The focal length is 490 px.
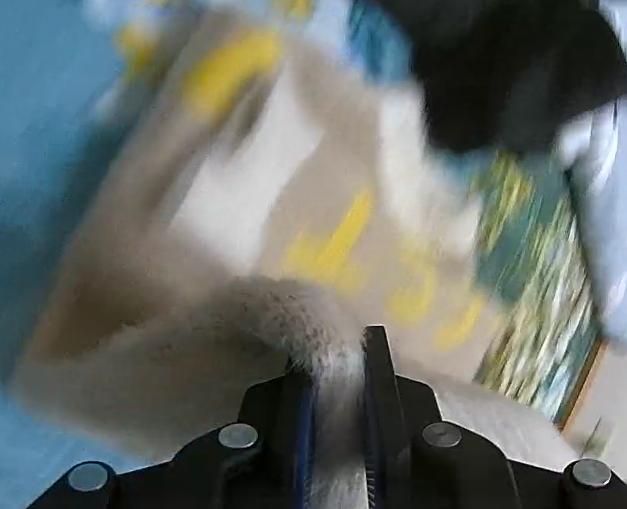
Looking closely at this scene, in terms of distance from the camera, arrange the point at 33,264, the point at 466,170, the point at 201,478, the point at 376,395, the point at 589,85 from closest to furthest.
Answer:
the point at 201,478, the point at 376,395, the point at 33,264, the point at 589,85, the point at 466,170

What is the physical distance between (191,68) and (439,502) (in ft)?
0.541

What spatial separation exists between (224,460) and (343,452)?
33mm

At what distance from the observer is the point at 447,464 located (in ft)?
0.233

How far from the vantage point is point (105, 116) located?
16.5 cm

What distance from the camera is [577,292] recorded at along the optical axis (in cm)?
64.3

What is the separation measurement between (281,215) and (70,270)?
9.1 centimetres

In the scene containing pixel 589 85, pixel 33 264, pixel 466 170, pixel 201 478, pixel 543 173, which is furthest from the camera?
pixel 543 173

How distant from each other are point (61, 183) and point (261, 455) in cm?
13.3

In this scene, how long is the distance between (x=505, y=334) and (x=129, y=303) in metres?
0.417

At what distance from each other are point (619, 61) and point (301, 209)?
0.658 feet

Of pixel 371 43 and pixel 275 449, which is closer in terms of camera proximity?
pixel 275 449

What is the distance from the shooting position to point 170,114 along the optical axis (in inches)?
6.76

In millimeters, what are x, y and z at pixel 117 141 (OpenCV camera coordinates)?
(-75, -42, 172)

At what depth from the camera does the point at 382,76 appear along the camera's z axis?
0.253 meters

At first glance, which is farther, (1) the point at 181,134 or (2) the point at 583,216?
(2) the point at 583,216

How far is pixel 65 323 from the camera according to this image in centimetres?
17.1

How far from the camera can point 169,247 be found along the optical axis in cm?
17.6

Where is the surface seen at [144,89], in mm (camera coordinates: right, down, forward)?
(-66, -62, 172)

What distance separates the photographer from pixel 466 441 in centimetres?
7.6

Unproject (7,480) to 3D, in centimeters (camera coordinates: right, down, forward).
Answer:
(-13.9, 10.7, 17.4)

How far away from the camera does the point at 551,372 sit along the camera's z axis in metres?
0.680

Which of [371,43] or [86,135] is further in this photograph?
[371,43]
